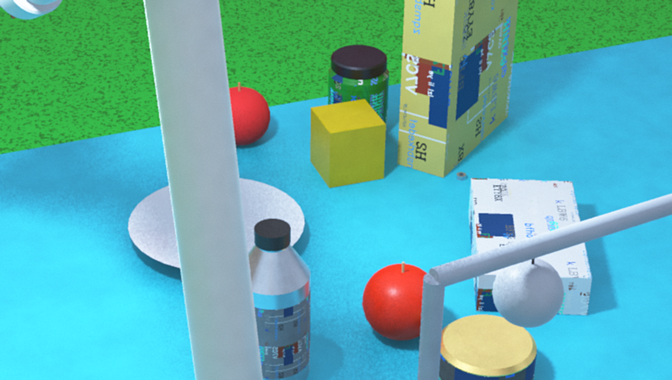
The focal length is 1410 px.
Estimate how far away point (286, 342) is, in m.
1.176
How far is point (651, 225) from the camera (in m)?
1.441
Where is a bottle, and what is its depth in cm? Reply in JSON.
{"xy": [280, 302], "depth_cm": 115.3}
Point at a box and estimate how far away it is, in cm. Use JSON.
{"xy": [347, 142], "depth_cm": 147.1}
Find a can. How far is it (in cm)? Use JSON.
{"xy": [486, 350], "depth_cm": 119.9}
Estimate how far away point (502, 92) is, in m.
1.600
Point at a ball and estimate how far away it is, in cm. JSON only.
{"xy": [528, 293], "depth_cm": 82.9}
